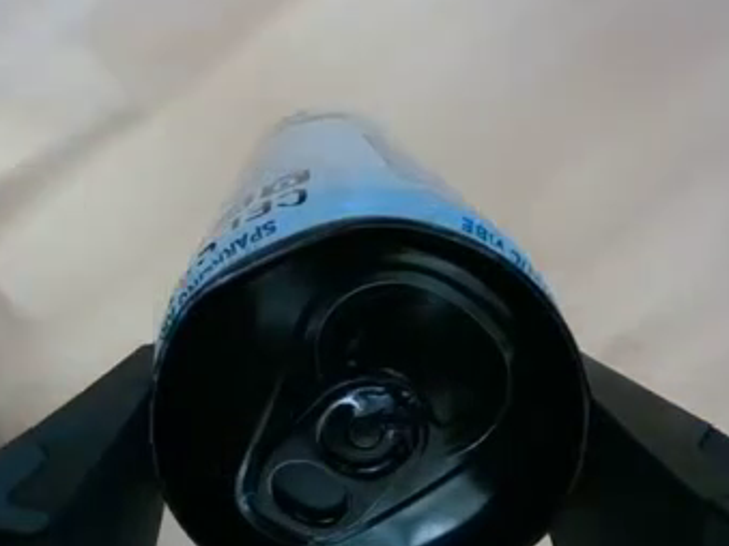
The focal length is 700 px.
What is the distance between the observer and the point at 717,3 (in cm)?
34.4

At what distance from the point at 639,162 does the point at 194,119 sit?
0.22m

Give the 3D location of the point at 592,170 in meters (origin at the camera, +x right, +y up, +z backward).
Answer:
(0.108, 0.050, -0.356)

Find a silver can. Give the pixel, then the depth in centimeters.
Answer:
(364, 394), 8.6 centimeters

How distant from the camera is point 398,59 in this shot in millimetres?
319

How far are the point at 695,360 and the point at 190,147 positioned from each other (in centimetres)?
28.9

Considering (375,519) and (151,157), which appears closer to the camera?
(375,519)

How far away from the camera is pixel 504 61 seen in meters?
0.33

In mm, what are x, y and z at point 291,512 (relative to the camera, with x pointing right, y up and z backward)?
(-10, -30, -88)

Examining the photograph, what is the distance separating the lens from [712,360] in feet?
1.32

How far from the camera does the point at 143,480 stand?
0.306ft

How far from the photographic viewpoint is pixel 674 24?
1.124ft

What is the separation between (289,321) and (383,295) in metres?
0.01

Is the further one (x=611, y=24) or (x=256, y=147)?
(x=611, y=24)

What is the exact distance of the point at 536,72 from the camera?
0.34 meters

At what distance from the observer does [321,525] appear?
0.09 meters

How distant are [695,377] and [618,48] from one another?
0.600ft

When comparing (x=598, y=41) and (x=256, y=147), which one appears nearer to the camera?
(x=256, y=147)
